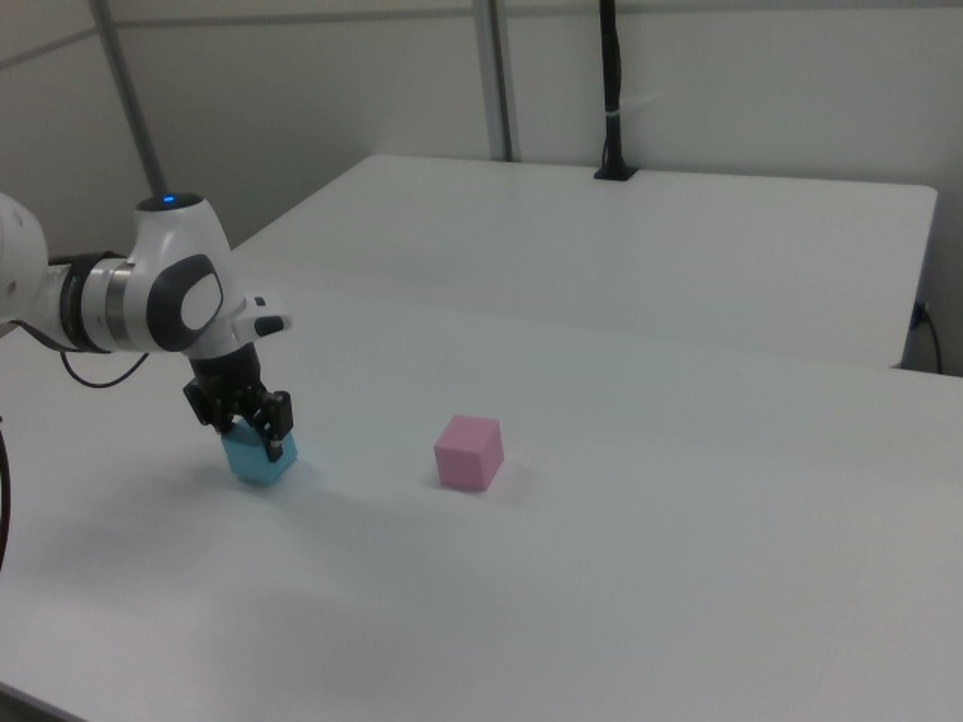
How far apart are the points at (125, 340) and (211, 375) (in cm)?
15.1
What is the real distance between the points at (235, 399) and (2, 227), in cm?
44.2
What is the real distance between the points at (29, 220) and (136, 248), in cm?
20.9
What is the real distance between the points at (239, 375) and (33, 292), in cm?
35.6
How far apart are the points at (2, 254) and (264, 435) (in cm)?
48.1
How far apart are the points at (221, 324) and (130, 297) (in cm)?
13.5
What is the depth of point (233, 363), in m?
1.049
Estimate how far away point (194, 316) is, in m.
0.925
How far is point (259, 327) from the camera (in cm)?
104.0
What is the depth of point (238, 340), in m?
1.035
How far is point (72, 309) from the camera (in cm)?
90.5
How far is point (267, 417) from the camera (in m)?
1.118
